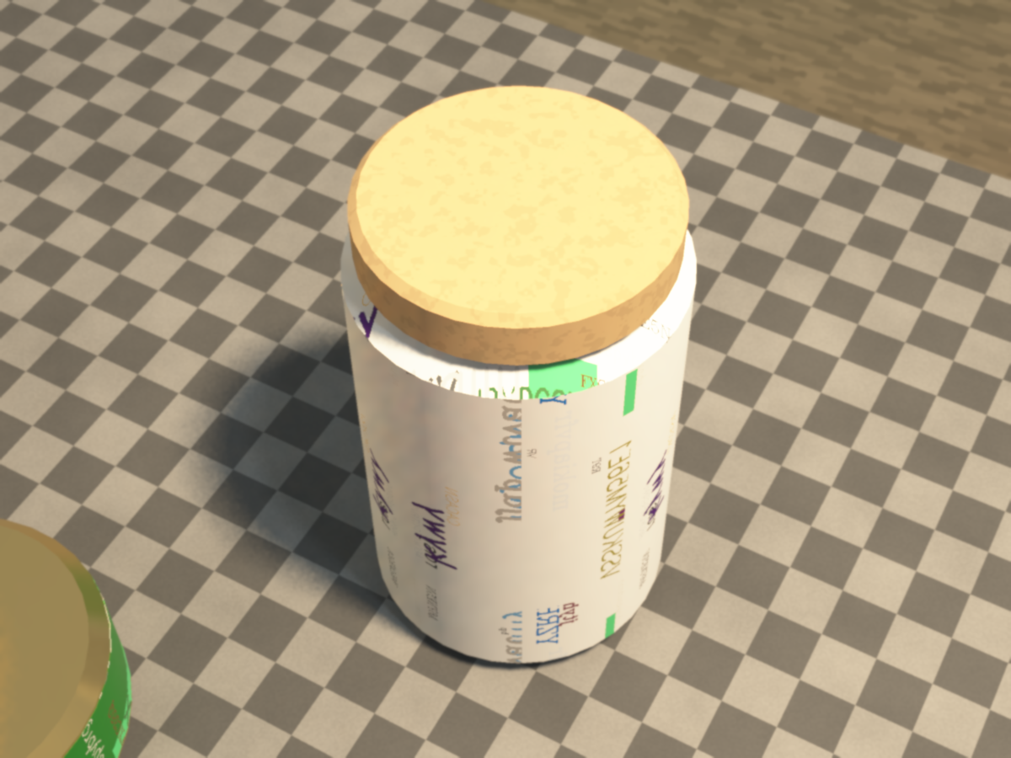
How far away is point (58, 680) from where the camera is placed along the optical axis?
0.357 metres

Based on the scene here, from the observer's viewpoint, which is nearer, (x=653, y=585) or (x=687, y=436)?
(x=653, y=585)

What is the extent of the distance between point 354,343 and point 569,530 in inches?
2.53

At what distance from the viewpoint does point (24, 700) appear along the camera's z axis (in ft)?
1.162

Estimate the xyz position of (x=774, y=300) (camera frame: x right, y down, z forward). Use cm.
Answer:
(8.2, -2.4, 47.6)

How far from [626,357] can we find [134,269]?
0.739ft

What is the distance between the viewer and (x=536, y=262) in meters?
0.305

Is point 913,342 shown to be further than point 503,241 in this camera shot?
Yes

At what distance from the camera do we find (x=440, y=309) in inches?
11.76

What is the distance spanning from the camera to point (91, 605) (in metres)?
0.371

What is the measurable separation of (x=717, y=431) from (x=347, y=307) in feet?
0.507

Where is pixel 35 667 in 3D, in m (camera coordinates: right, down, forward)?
(-0.108, 0.067, 0.359)

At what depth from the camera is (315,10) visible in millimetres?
567

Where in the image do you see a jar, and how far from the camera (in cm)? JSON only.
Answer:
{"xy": [518, 364], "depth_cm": 30.5}

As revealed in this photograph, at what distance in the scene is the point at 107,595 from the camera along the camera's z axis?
1.352 feet

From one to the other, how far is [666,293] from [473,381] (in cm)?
4.3

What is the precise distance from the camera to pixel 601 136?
327 millimetres

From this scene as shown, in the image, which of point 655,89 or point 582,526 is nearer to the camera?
point 582,526
